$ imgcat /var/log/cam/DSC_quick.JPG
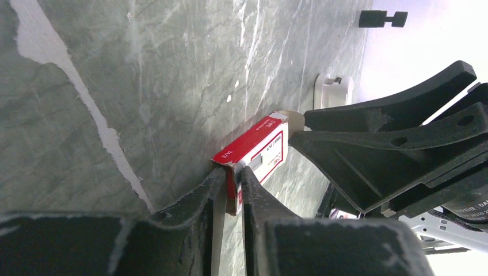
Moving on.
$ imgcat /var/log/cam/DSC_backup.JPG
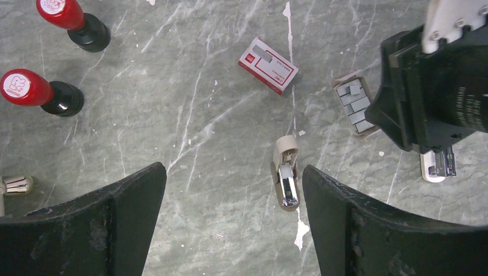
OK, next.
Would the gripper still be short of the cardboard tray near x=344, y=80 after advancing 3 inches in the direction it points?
yes
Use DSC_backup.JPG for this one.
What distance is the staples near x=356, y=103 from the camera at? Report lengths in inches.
13.0
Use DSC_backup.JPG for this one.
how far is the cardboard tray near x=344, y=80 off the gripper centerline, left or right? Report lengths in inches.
5.5 to the right
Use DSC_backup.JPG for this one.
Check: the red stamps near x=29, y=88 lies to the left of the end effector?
yes
